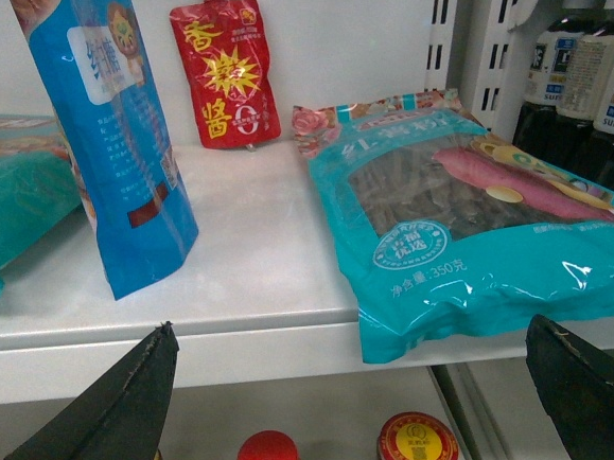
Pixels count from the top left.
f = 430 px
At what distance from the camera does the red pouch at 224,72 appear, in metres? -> Approx. 0.473 m.
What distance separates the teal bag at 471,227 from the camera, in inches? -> Approx. 9.4 in.
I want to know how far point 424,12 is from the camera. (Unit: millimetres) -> Approx. 486 mm.
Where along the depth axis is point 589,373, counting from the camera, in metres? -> Approx. 0.077 m.
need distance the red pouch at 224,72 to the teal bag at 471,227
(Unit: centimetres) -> Approx. 34.1 cm.
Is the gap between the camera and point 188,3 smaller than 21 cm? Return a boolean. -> False
